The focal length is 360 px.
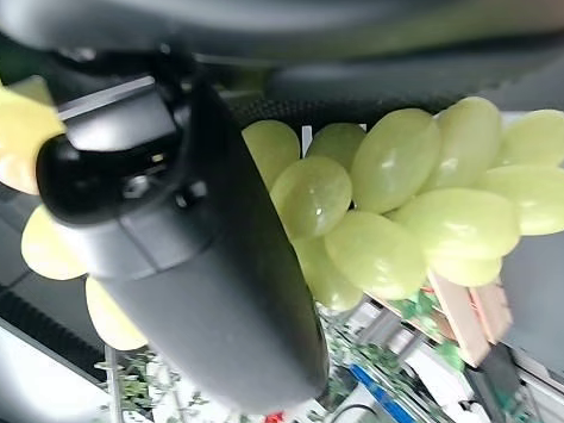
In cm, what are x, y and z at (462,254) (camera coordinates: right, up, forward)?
(4.6, -1.1, 9.1)

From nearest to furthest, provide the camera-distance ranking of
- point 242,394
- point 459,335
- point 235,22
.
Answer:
point 235,22, point 242,394, point 459,335

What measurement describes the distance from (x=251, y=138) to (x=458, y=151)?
0.197 feet

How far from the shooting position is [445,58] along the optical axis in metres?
0.06

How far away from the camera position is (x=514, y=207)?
0.09 meters

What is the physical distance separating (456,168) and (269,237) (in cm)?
6.3

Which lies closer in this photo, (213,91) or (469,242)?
(213,91)

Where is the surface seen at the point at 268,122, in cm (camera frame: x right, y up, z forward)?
(-0.4, 2.7, 11.2)

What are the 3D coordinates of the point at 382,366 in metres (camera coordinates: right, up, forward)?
(0.346, -0.537, 1.203)

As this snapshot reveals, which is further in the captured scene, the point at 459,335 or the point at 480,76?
the point at 459,335

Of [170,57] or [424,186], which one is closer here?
[170,57]

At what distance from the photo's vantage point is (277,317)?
0.07m

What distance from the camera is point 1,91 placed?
9.0 centimetres

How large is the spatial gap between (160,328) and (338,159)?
0.07 metres

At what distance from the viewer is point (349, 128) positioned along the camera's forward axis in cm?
11.0

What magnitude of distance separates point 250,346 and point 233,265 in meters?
0.02

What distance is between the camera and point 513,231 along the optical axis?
88mm

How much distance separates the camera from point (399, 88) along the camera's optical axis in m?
0.07

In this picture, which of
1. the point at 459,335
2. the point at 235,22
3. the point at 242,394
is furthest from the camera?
the point at 459,335

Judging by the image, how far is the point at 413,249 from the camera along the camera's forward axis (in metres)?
0.09

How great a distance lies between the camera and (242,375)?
0.08 meters

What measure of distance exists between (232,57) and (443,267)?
0.08 meters
